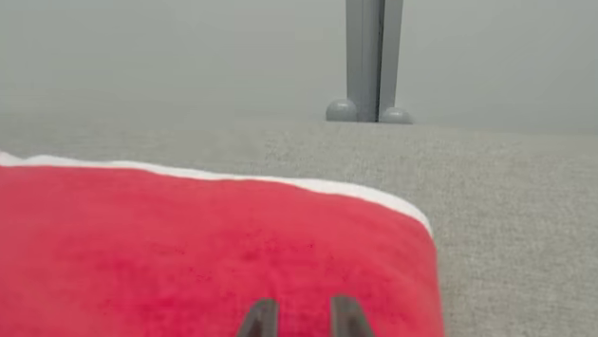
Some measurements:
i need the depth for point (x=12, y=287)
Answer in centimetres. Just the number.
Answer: 10.2
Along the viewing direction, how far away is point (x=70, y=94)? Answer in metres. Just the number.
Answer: 0.716
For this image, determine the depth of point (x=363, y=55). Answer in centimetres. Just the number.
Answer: 58.9
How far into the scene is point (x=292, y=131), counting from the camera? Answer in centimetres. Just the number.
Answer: 28.2
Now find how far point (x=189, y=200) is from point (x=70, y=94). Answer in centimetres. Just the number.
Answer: 66.3
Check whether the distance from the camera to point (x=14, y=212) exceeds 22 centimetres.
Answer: No
